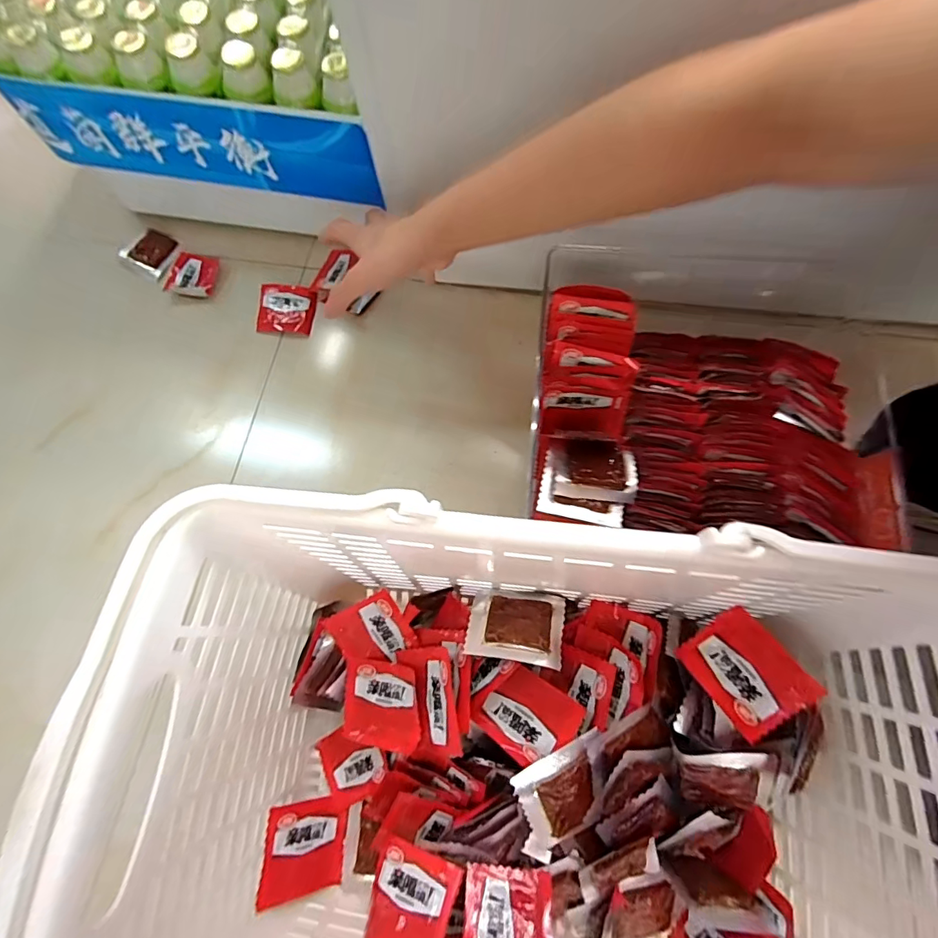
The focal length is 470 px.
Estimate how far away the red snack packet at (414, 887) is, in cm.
33.9
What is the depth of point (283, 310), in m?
0.555
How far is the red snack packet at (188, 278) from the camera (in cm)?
58.0
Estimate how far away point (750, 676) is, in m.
0.315
